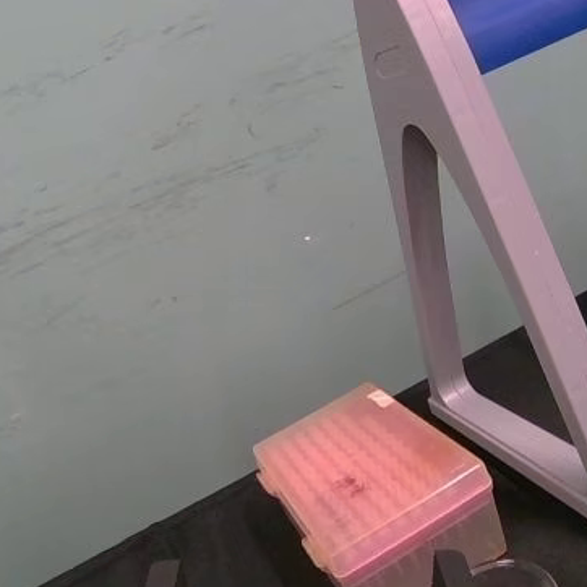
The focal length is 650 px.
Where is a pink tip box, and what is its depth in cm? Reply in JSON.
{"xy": [378, 498], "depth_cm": 27.8}
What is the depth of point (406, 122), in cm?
29.0
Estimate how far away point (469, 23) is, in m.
0.264
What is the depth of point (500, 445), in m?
0.330
